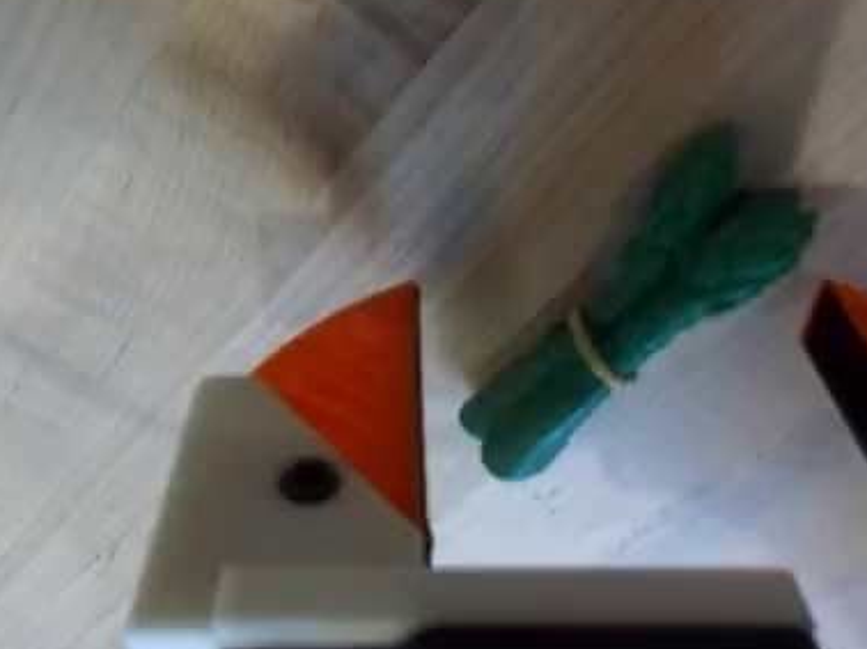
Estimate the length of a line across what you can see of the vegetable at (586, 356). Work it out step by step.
True size ~ 9.0 cm
Opposite edges: (482, 461), (755, 188)
Size in pixels = sqrt((755 - 482)**2 + (461 - 188)**2) = 386 px
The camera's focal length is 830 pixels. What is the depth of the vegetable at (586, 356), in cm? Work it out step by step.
Distance from the camera = focal length * true size / size in pixels = 830 * 9.0 / 386 = 19.4 cm
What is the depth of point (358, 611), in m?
0.098
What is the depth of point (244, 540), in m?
0.116
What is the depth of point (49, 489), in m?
0.255
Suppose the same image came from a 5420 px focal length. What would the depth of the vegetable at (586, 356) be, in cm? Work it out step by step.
Distance from the camera = focal length * true size / size in pixels = 5420 * 9.0 / 386 = 126.4 cm
